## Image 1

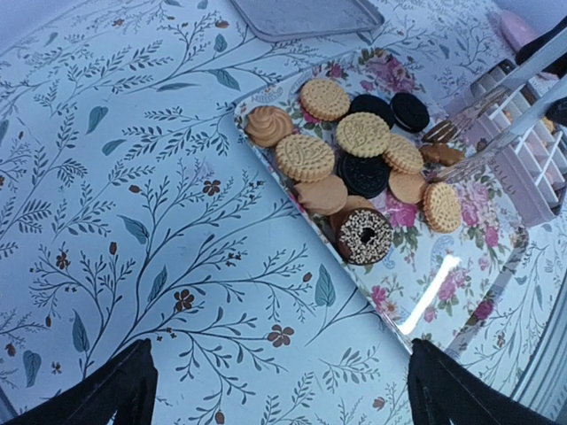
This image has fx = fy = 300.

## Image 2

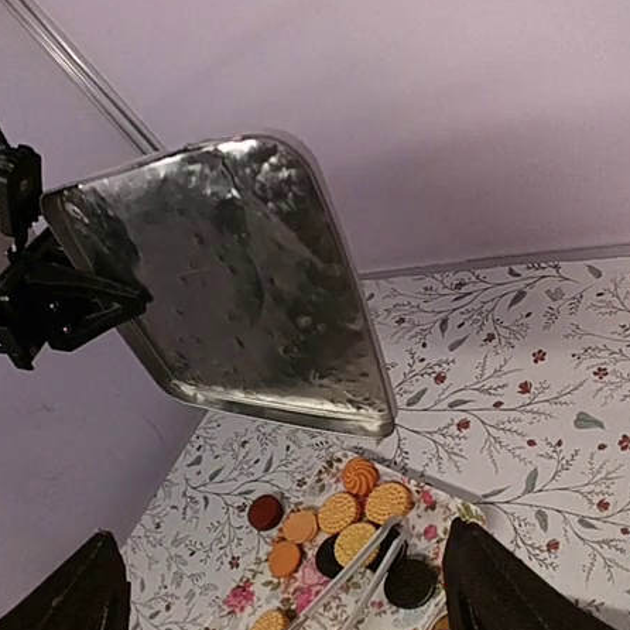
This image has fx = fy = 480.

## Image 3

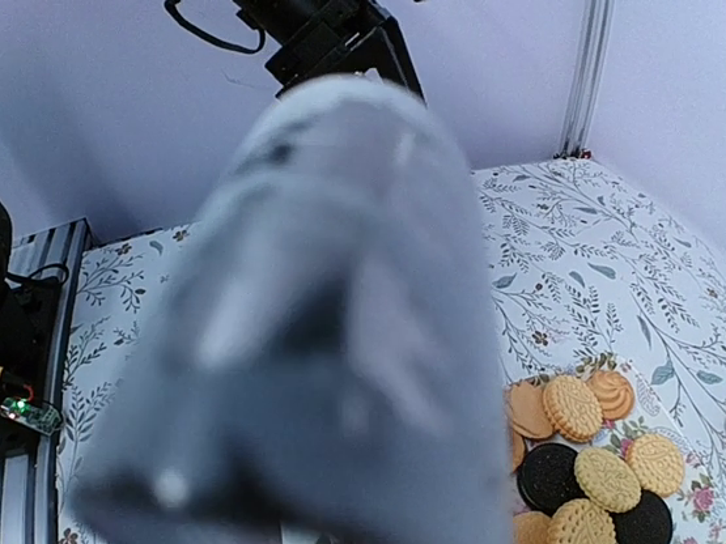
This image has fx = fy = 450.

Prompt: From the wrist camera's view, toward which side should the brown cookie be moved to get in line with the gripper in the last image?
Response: Left.

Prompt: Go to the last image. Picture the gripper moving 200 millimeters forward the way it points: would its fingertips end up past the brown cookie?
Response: Yes.

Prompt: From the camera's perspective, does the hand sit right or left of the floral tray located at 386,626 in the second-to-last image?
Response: Left.

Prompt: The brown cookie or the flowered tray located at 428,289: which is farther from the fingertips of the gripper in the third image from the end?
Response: The flowered tray.

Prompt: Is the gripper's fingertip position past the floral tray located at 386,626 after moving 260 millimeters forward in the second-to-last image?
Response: Yes.

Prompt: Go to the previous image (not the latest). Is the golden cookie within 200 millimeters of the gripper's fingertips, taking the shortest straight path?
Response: No.

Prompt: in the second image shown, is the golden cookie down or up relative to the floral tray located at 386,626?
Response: Up.

